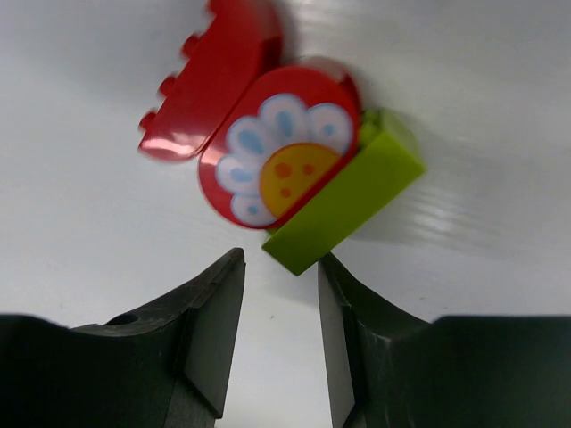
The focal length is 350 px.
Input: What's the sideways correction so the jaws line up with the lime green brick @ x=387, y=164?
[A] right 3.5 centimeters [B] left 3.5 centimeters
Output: [A] right 3.5 centimeters
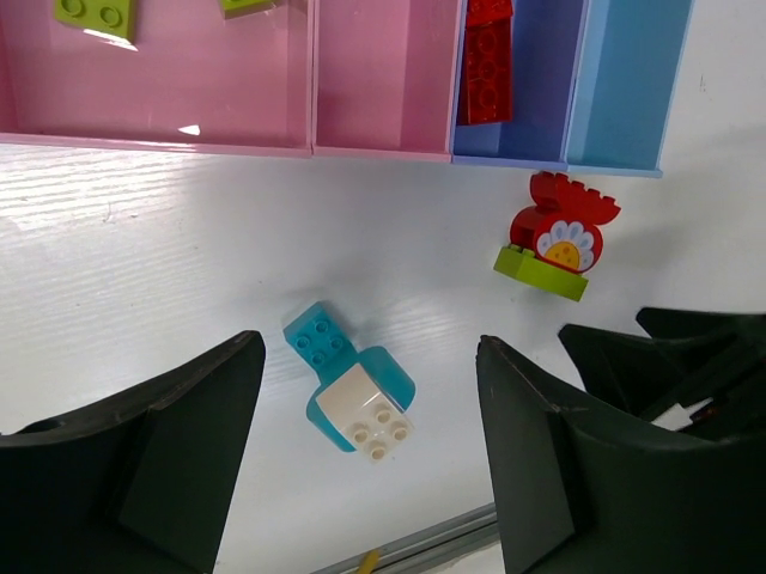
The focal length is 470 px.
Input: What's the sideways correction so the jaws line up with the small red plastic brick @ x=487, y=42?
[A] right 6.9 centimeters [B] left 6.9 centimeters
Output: [A] right 6.9 centimeters
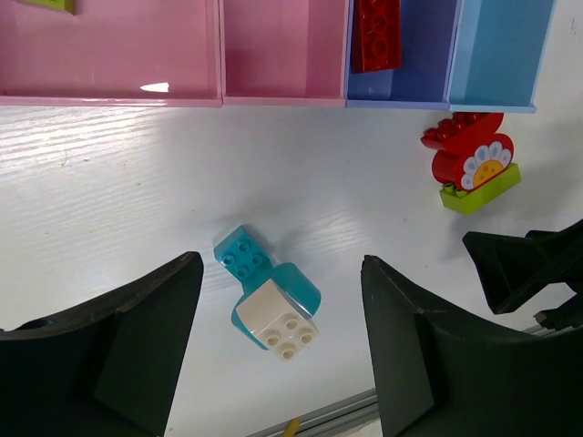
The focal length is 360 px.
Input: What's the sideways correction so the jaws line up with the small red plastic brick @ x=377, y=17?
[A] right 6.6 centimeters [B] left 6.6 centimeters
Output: [A] right 6.6 centimeters
